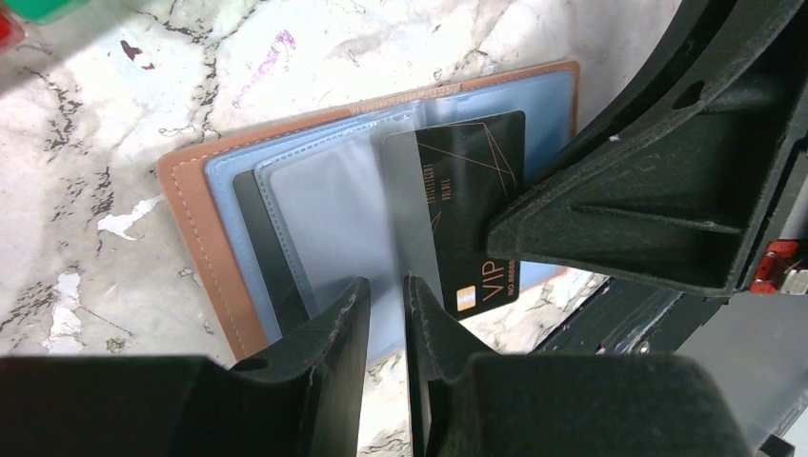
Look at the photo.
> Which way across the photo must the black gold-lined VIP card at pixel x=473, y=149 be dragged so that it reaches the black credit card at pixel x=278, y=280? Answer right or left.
left
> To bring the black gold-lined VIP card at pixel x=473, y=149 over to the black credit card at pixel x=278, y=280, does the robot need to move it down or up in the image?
down
